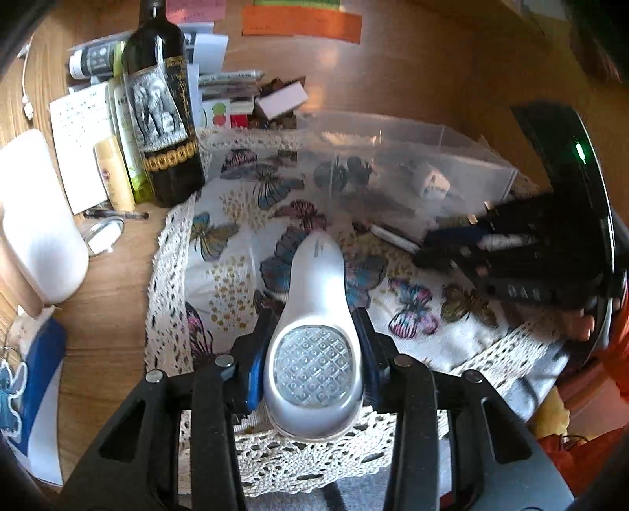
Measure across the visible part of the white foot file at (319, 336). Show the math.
Actual size ≈ 3.4 cm
Edge pixels: (271, 339), (357, 334)
Size in pixels = sqrt((357 - 271)^2 + (339 - 334)^2) = 86 px
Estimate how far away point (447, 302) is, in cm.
15.6
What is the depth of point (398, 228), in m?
0.211
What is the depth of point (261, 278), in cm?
15.9
